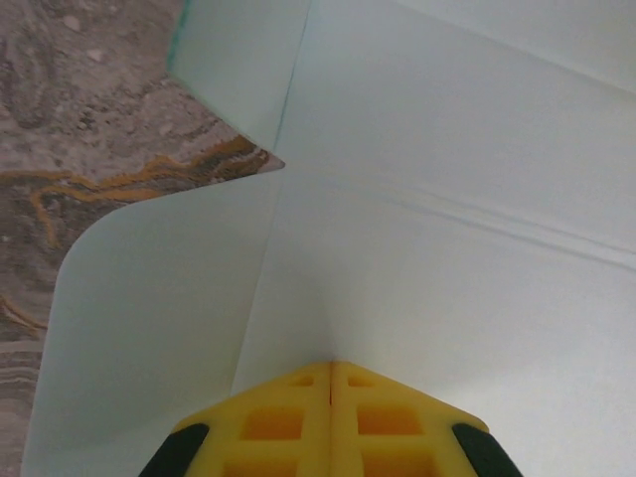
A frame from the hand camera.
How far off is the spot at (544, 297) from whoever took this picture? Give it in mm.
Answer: 102 mm
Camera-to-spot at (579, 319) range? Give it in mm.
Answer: 105 mm
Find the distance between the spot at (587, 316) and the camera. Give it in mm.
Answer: 105 mm
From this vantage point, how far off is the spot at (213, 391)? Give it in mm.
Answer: 92 mm
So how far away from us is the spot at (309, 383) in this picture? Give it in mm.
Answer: 80 mm
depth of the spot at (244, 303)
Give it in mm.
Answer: 90 mm
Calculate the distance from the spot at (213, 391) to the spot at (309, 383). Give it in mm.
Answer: 27 mm
